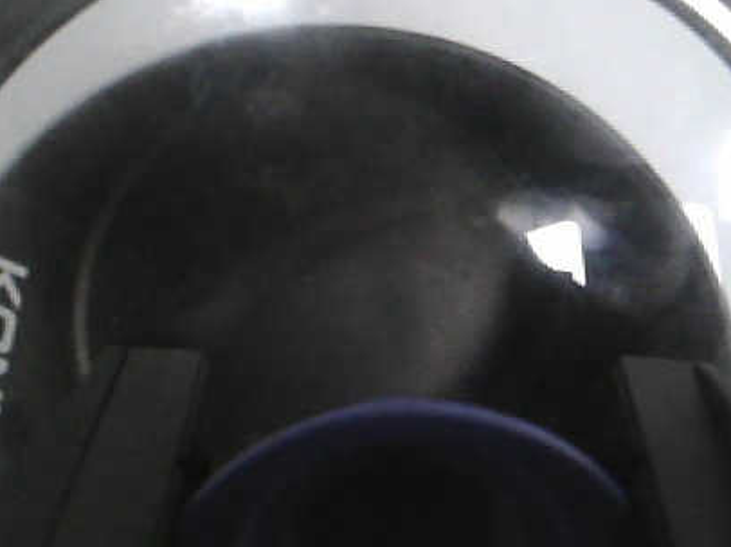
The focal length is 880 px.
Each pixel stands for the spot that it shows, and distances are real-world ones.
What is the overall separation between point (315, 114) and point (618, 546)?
4.78 inches

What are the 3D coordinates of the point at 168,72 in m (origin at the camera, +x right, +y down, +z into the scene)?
(-0.043, -0.044, 0.193)

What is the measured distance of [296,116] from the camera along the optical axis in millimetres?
195

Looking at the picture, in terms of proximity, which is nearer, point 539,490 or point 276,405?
point 539,490

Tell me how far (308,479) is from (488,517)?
0.021 metres

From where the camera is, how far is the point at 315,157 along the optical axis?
7.72 inches

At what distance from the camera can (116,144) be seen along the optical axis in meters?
0.195

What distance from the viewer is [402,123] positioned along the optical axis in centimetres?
19.6

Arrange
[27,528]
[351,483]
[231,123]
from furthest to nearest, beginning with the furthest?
[231,123]
[351,483]
[27,528]

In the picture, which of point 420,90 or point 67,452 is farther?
point 420,90

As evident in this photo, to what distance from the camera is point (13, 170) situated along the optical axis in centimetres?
19.5

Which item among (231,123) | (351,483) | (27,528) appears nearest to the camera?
(27,528)

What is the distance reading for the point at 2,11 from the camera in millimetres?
180

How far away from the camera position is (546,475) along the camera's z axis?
0.328 feet

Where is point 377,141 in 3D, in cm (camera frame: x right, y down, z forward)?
(0.3, -3.0, 19.7)

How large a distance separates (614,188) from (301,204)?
0.236 ft

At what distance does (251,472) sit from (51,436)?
0.021 m

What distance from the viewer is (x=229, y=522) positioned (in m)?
0.101

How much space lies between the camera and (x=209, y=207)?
19.7cm

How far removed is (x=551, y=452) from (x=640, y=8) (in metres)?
0.179

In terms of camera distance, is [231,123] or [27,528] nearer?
[27,528]

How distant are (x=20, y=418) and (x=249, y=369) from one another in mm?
49

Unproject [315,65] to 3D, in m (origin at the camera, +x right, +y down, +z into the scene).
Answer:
(-0.011, -0.046, 0.194)
